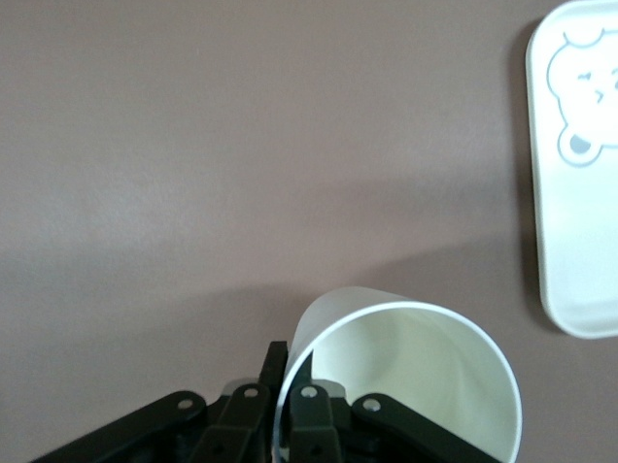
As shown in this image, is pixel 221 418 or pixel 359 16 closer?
pixel 221 418

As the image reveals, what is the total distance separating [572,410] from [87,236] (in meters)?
0.36

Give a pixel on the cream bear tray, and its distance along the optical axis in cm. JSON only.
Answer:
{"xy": [582, 250], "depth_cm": 26.0}

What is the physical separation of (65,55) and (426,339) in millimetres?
278

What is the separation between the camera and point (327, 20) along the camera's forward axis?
0.25 meters

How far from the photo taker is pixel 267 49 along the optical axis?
9.73 inches

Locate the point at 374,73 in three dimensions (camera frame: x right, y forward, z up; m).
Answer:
(0.044, 0.250, 0.105)

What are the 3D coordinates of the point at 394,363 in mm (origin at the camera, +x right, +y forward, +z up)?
(45, 197, -70)

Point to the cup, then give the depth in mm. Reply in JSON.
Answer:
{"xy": [417, 378], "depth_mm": 185}

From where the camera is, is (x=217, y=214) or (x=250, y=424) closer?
(x=250, y=424)

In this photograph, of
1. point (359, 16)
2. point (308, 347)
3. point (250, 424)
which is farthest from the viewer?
point (359, 16)

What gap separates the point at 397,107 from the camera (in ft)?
0.83

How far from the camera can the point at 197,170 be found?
25.1cm

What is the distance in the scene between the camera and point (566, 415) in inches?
10.66

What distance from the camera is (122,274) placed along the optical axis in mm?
254

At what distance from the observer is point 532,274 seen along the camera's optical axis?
0.26m

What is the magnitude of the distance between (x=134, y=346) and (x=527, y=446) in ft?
0.96

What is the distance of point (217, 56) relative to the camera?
9.70 inches

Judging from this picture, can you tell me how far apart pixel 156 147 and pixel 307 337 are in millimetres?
175
